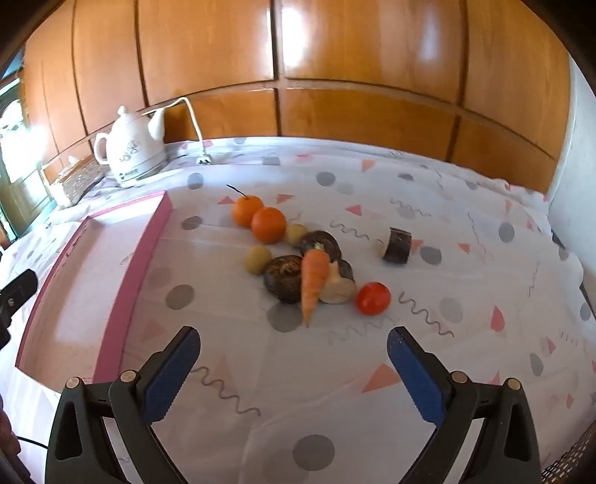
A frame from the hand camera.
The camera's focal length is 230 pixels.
<question>Assuming they are the same real size, which would fill more of this camera's frame, the red tomato at (x=373, y=298) or the white electric kettle?</question>
<answer>the red tomato</answer>
<question>If this photo were printed on clear film and viewed from the front, would the tangerine at (x=268, y=226) be on the left or right of the white electric kettle?</question>
<answer>right</answer>
<question>In top-left-origin pixel coordinates, is the y of the carrot minus the y of the white electric kettle positive or negative?</question>
<answer>positive</answer>
<question>If pixel size alone were used to judge real size, would that method underestimate or overestimate the white electric kettle relative to the red tomato at (x=373, y=298)?</question>
<answer>underestimate</answer>
<question>To pan the camera from the white electric kettle toward the carrot, which way should it turn, left or right?</question>
<answer>right</answer>
<question>If you're looking at the red tomato at (x=373, y=298) in the image and want to look at the tangerine at (x=268, y=226) next, which way do you shift your gaze, left or right?</question>
<answer>left</answer>
